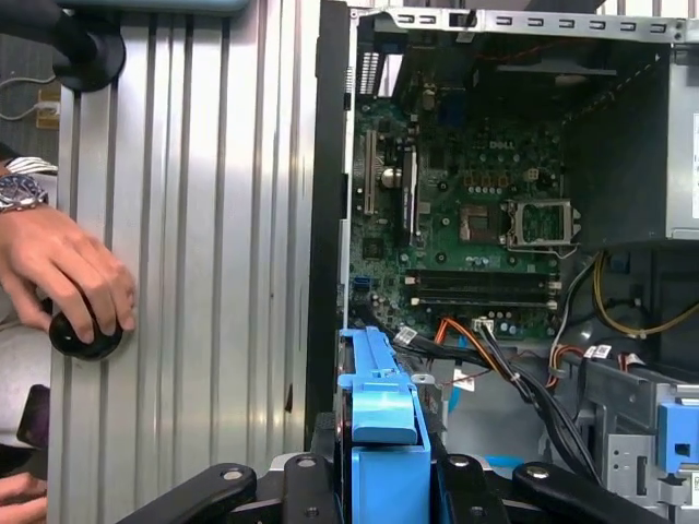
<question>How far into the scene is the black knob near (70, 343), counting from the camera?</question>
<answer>around 0.410 m</answer>
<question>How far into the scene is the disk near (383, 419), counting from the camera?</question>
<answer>around 0.117 m</answer>
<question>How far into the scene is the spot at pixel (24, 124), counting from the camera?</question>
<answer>around 1.309 m</answer>
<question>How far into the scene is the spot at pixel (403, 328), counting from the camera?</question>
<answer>around 0.374 m</answer>
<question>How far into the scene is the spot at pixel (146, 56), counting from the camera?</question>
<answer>around 0.472 m</answer>
